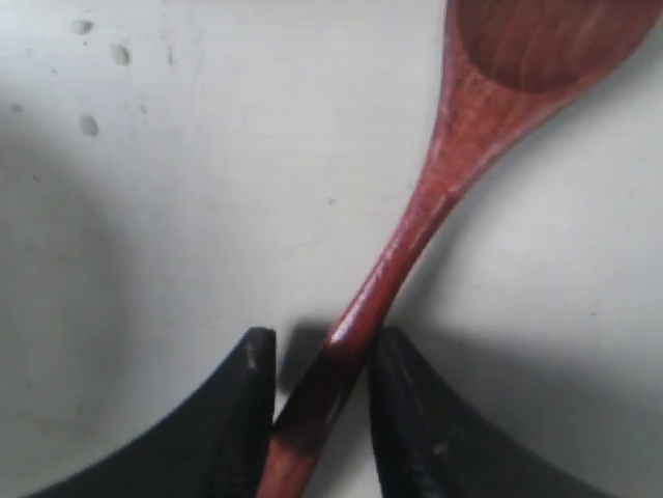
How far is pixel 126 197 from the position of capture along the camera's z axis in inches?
5.19

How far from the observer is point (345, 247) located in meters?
0.126

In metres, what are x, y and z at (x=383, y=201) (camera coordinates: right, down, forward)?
(0.013, -0.006, 0.123)

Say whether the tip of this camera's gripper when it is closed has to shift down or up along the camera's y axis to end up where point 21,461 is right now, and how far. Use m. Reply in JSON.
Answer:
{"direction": "down", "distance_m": 0.034}

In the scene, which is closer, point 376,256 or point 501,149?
point 501,149

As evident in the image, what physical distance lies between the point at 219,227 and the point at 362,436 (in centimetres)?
6.4

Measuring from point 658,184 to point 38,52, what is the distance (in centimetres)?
15.1

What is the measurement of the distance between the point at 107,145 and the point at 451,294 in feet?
0.308

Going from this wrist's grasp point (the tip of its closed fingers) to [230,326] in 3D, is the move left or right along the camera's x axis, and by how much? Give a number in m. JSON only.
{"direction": "left", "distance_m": 0.025}

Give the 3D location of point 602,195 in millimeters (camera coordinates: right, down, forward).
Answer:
(62, -7, 117)

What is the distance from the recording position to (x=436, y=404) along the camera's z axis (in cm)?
8.4

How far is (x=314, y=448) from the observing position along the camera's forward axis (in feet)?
0.362

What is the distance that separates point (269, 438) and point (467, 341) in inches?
2.06

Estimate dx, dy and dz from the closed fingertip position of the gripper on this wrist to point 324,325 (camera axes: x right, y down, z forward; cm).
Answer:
(-0.1, -0.7, 0.9)

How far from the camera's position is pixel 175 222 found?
0.131 meters

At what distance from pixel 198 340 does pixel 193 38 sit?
0.249ft

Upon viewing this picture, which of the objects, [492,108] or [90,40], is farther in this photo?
[90,40]

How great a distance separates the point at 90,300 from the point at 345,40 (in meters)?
0.094

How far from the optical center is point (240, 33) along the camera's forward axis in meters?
0.123

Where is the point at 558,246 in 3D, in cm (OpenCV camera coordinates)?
(5.3, 0.4, 12.0)

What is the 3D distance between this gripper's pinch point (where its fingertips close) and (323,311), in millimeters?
14

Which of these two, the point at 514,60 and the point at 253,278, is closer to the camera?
the point at 514,60

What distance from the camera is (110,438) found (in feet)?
0.462

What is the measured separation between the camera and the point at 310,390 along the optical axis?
110 mm

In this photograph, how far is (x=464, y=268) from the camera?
0.123 metres
